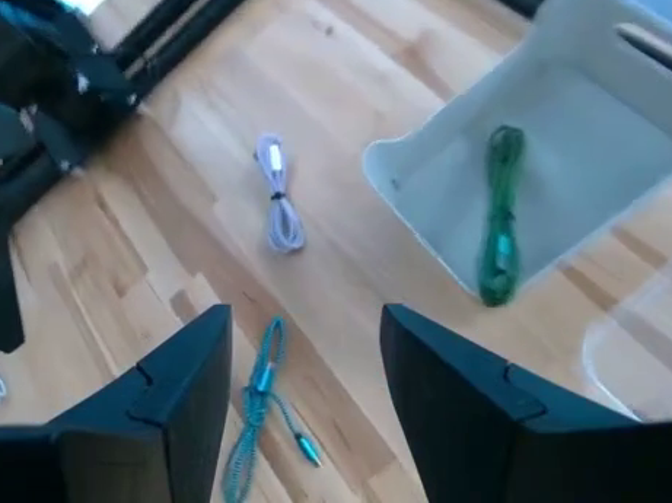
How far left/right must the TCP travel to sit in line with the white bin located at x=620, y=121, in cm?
right: 24.8 cm

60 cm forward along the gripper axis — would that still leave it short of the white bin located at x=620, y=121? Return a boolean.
false

